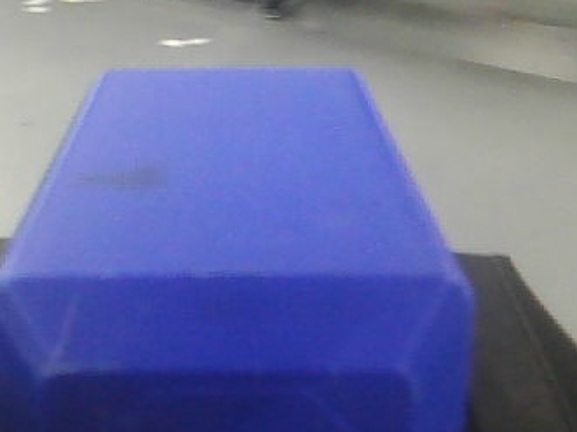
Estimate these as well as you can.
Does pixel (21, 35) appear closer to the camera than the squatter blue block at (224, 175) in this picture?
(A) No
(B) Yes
A

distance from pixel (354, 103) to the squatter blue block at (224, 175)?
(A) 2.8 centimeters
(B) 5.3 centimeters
A

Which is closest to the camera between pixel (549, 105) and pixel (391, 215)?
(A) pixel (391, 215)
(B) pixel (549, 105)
A

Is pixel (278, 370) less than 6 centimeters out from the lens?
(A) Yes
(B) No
B

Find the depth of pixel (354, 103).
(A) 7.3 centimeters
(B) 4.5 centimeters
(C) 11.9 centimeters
C

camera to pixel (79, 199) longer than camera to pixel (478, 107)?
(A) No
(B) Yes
A

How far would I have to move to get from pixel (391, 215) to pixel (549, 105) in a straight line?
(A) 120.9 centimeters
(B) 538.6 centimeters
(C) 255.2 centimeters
C

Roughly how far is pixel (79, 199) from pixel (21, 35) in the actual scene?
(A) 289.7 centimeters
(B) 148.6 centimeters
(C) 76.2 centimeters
A

